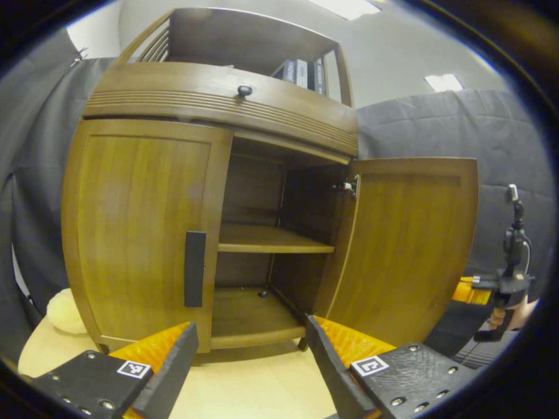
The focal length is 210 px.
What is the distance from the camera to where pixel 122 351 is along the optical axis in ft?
0.209

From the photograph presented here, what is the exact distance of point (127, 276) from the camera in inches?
10.07

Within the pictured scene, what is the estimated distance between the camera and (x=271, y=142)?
0.353 meters

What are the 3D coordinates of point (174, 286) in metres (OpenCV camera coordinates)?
(-0.178, 0.150, 0.298)

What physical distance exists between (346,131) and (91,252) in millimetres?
577

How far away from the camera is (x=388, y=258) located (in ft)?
1.185

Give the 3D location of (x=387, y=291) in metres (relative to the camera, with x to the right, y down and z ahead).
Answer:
(0.226, 0.181, 0.346)

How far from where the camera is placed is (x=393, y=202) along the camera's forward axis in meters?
0.363

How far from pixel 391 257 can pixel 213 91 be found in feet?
1.557

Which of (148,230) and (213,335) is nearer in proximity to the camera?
(148,230)

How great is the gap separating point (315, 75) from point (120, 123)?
589 millimetres

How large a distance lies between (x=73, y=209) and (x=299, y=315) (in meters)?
0.662

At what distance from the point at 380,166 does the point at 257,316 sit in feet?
1.887

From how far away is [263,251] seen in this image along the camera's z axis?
1.229ft

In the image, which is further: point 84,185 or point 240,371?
point 240,371

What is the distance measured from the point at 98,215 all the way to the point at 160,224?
106 mm

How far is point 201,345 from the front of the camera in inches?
13.40

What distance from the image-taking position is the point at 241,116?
317 millimetres

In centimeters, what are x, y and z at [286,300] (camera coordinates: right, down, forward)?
(3.5, 35.6, 64.8)

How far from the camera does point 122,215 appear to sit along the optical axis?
0.809 feet
